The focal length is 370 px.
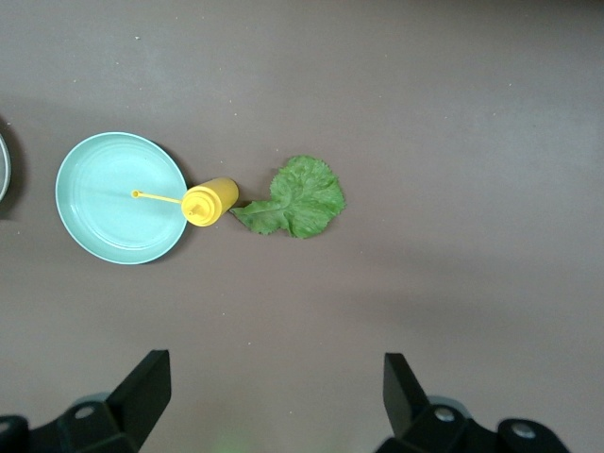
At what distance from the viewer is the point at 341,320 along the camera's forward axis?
1.981 feet

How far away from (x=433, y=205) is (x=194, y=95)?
0.40 meters

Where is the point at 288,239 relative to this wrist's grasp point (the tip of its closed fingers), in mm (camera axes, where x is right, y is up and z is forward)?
(-14, 42, 413)

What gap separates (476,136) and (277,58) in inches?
12.33

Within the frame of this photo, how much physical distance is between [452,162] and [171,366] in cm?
56.9

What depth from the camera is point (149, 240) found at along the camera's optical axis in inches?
22.46

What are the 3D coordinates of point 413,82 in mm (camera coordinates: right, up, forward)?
(159, 211, 527)

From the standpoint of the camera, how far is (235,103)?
53.5cm

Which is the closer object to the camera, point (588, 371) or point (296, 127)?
point (296, 127)

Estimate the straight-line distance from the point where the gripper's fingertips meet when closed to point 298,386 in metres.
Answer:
0.51

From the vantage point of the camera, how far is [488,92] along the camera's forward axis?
1.734 feet

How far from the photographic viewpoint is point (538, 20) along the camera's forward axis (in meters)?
0.51

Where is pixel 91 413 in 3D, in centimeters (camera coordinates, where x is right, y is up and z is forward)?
(-6.2, -5.4, 10.5)

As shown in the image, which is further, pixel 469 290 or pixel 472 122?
pixel 469 290

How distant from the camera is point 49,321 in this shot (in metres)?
0.61

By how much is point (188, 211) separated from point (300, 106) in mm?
243

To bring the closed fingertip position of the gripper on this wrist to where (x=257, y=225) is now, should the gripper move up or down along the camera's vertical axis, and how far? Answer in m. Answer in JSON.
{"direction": "up", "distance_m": 0.064}

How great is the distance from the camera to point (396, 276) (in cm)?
58.7

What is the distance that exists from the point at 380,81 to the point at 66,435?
536 mm

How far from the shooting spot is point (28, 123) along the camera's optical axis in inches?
21.33

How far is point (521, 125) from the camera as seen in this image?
53.8cm

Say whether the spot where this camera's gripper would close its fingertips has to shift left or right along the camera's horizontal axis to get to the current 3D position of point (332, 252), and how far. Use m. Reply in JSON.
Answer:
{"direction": "right", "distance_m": 0.056}

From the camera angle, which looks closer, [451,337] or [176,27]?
[176,27]

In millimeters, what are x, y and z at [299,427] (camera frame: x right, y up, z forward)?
(-8, -357, 648)

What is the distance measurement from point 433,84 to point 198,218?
0.38 meters
